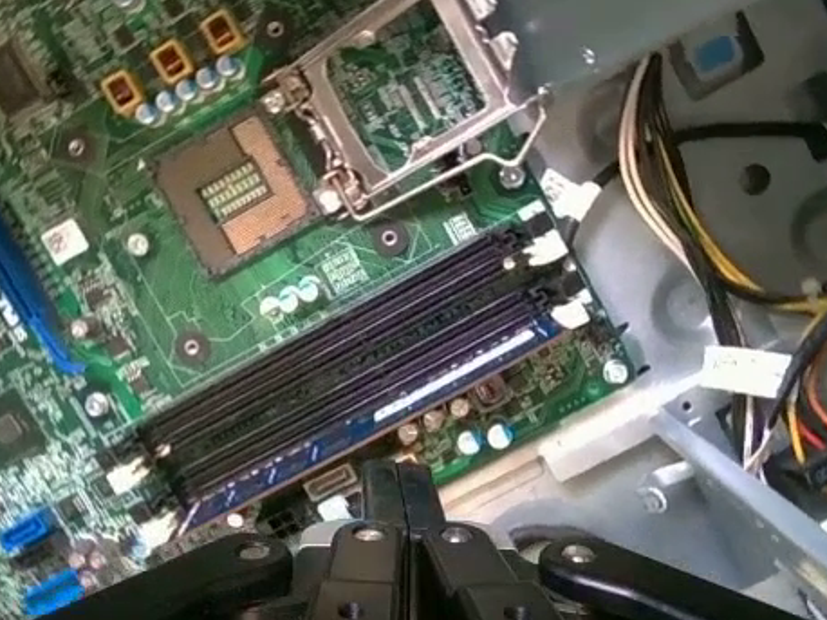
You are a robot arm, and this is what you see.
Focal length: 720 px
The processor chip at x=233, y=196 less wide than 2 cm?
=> nope
